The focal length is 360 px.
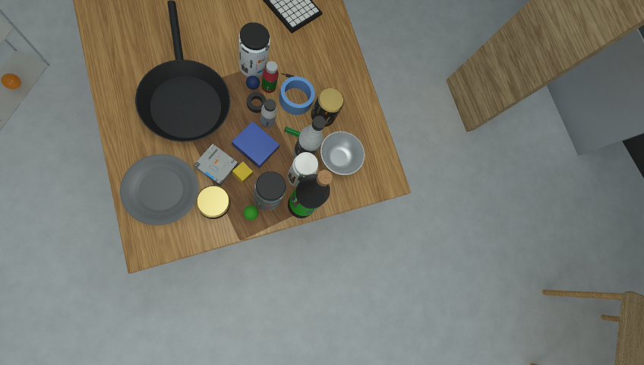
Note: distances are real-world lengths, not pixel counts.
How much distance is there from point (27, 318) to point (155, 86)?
1.15 metres

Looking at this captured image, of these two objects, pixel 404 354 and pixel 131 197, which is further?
pixel 404 354

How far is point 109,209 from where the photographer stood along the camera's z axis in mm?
1595

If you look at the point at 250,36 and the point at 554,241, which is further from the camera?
the point at 554,241

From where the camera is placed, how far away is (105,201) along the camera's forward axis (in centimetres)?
159.9

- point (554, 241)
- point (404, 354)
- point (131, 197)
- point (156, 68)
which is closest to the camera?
point (131, 197)

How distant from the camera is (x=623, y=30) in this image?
4.065 ft

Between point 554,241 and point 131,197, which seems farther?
point 554,241

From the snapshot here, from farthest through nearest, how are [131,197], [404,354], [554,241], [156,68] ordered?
[554,241]
[404,354]
[156,68]
[131,197]

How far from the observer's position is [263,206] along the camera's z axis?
0.94m

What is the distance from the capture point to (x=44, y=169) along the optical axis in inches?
62.14

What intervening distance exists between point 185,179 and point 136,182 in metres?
0.12

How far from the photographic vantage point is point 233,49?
1.09 m

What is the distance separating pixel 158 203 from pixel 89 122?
1.03m

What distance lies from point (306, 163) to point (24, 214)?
1.37 metres

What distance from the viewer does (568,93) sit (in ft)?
7.21

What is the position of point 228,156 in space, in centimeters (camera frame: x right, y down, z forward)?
(-25.1, -7.0, 97.3)

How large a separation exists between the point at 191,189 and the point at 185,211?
60mm

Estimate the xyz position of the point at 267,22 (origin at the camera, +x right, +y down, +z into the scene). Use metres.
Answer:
(-0.170, -0.499, 1.135)

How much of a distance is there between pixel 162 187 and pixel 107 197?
85.2 cm

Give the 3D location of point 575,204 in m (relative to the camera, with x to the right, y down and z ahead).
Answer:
(1.495, 0.128, 2.143)

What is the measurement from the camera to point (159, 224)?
91.0 cm

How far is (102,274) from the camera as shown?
5.014ft
